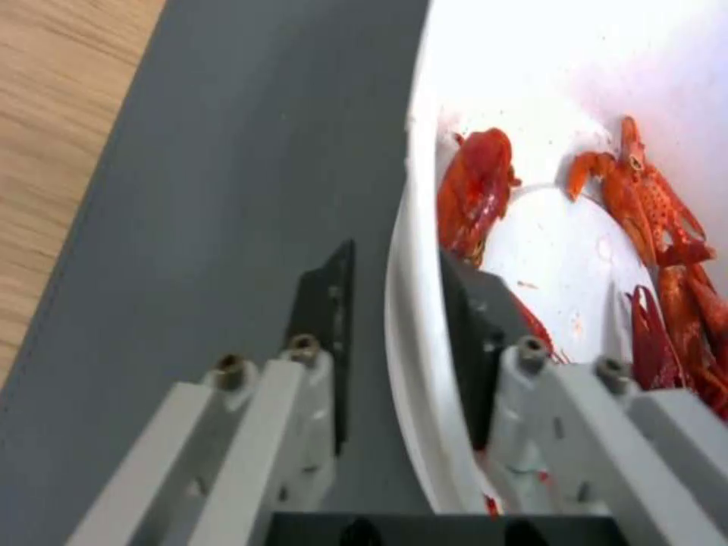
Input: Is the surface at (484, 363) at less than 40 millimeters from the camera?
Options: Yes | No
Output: No
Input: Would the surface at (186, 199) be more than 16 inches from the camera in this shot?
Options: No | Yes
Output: No
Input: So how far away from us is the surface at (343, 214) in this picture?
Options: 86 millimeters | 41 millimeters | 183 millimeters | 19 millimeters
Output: 183 millimeters
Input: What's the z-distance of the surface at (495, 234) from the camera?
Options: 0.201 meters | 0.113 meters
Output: 0.201 meters
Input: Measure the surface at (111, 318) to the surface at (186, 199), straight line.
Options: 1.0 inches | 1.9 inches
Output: 1.9 inches
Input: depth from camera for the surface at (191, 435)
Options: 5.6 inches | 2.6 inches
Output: 2.6 inches
